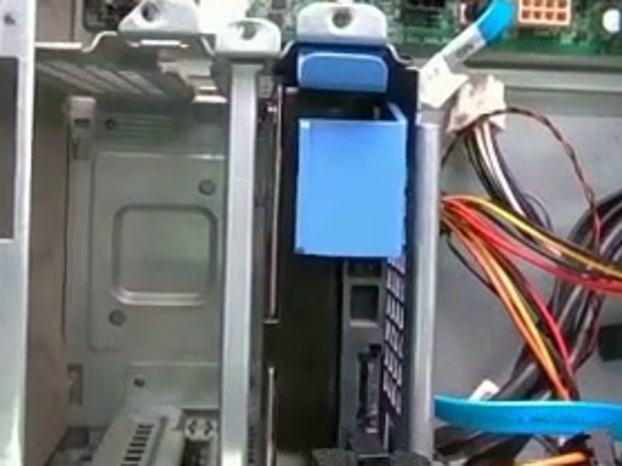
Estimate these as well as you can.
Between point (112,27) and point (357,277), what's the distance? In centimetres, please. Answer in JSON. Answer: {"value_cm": 16.8}
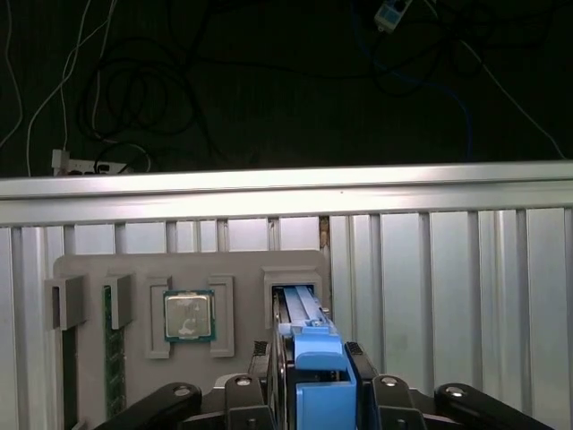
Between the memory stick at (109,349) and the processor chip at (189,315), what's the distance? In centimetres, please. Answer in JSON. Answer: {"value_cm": 5.8}
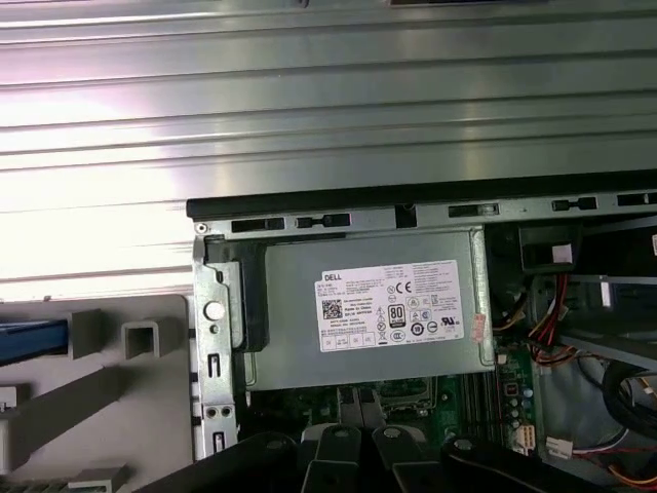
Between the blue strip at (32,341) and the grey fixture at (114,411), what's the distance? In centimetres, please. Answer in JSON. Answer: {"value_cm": 10.8}
